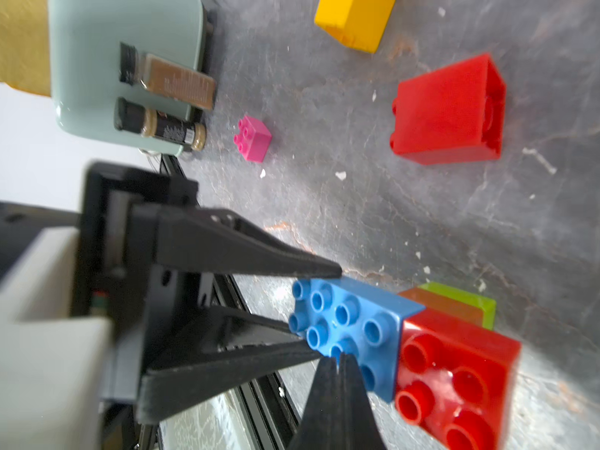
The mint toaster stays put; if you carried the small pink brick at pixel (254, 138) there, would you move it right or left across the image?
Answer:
left
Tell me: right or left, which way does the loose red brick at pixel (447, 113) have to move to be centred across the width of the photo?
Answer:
left
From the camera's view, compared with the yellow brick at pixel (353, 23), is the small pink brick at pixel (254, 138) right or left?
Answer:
left
